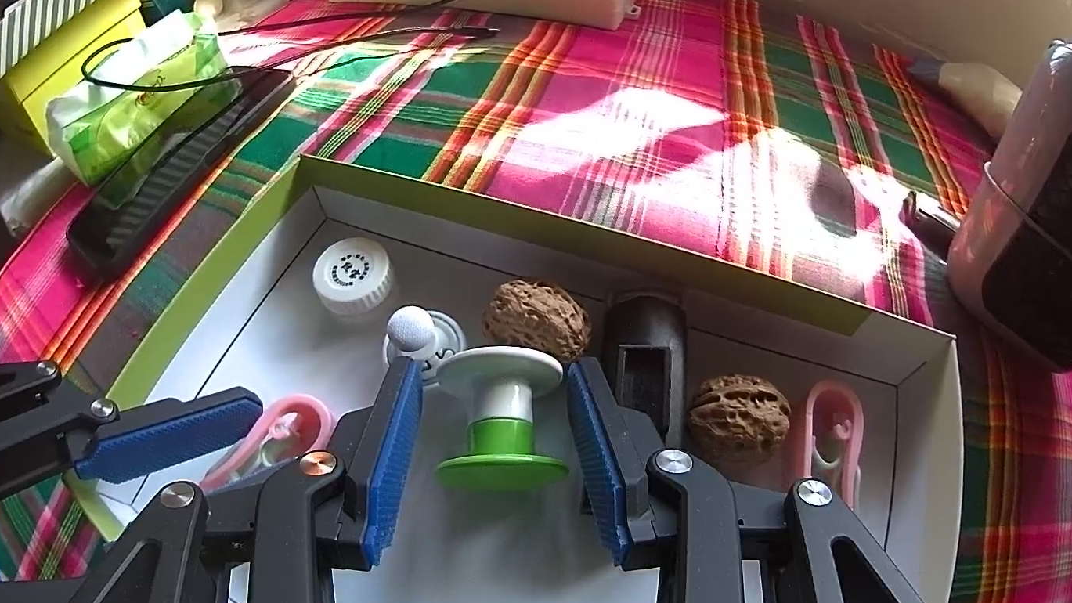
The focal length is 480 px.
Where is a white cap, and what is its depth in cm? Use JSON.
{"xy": [353, 273], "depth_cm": 15.2}
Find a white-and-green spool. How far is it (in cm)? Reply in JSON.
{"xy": [503, 422], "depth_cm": 11.0}
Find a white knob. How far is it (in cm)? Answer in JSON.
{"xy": [416, 336], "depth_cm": 12.3}
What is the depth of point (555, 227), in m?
0.14
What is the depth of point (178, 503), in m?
0.06
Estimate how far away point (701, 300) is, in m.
0.14
